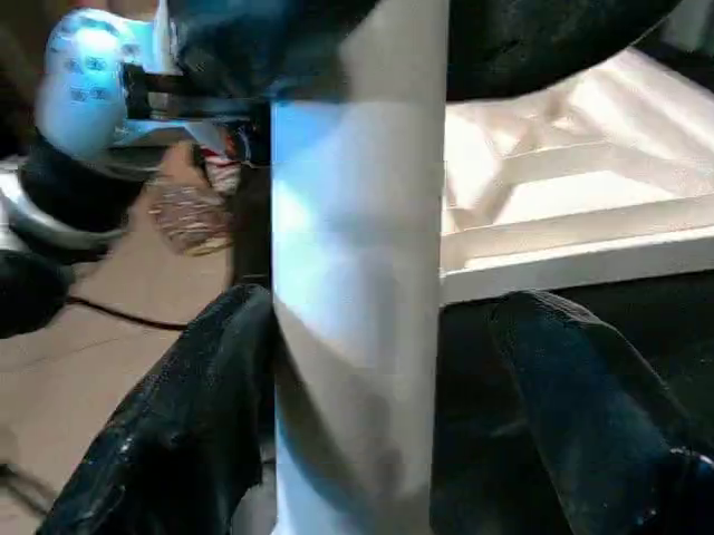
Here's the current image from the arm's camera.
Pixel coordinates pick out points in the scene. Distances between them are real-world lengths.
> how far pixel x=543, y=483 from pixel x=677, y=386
About 11.5 cm.
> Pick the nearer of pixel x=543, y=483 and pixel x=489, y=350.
Pixel x=543, y=483.
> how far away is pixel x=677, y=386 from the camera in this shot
About 28.2 cm.
